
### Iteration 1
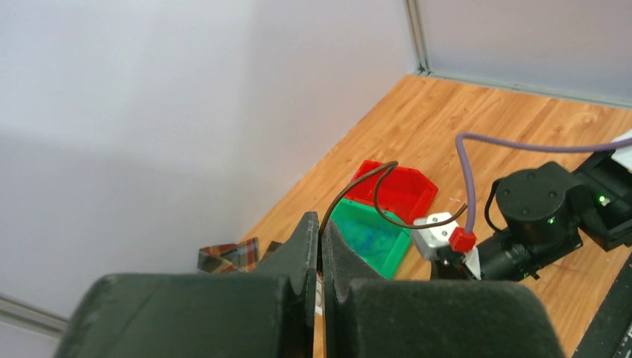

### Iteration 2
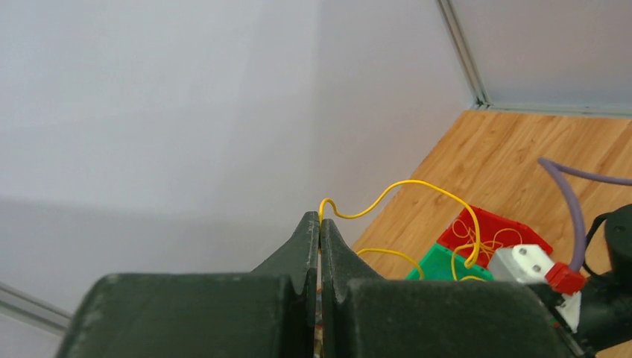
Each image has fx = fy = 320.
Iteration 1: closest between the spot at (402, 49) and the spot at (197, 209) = the spot at (197, 209)
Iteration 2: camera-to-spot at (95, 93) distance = 57.1 centimetres

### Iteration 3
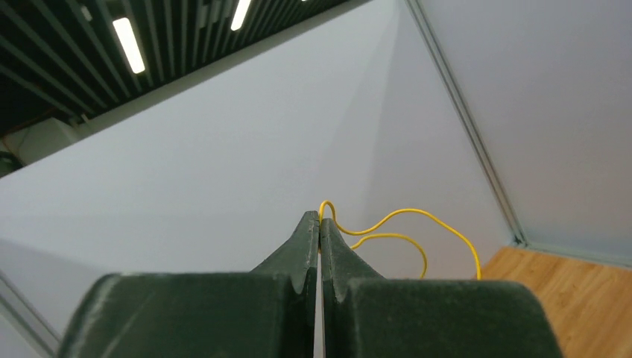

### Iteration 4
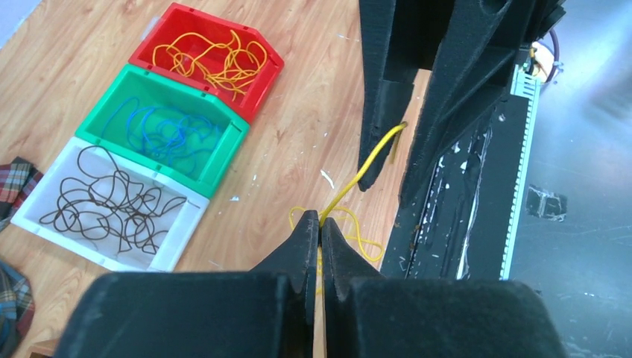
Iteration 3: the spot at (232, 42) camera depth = 181.4 centimetres
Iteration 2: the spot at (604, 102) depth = 83.3 centimetres
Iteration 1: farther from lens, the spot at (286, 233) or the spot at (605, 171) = the spot at (286, 233)
